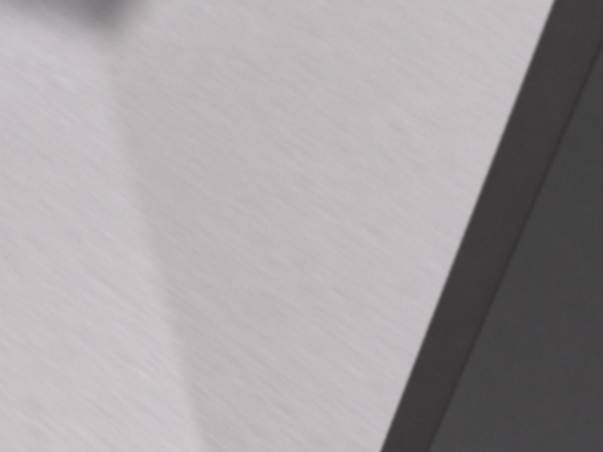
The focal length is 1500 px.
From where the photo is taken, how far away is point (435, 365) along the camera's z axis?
11.07 inches

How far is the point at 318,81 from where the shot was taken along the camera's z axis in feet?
1.876

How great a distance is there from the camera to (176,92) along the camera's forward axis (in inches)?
21.81

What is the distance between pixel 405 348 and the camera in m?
0.492

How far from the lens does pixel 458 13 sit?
615 mm

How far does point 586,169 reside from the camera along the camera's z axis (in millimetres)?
235

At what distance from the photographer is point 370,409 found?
473 millimetres

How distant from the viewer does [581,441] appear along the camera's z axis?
27.3cm

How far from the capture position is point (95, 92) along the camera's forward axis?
1.792ft
